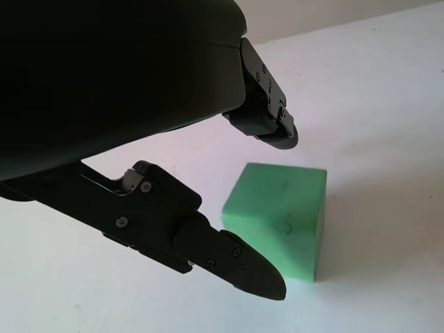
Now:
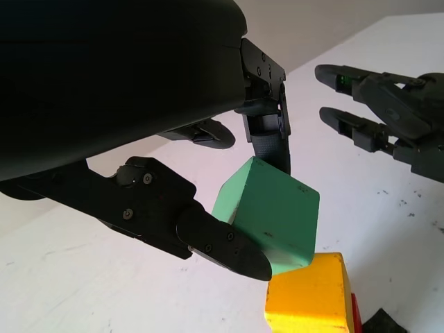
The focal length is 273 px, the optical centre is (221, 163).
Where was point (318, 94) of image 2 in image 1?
out of view
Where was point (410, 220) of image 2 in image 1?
out of view
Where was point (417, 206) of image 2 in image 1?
out of view
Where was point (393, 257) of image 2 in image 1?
out of view
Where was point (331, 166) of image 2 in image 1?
out of view
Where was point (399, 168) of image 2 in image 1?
out of view
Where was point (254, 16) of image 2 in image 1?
out of view
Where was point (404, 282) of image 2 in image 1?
out of view
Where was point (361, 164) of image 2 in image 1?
out of view
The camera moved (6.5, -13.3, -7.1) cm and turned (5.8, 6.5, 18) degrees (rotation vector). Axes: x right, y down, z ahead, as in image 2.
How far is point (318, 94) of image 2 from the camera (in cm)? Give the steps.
Match in image 1: out of view, so can't triangulate
Depth: about 52.6 cm
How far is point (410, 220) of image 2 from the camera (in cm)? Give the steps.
Match in image 1: out of view, so can't triangulate
Depth: about 28.5 cm
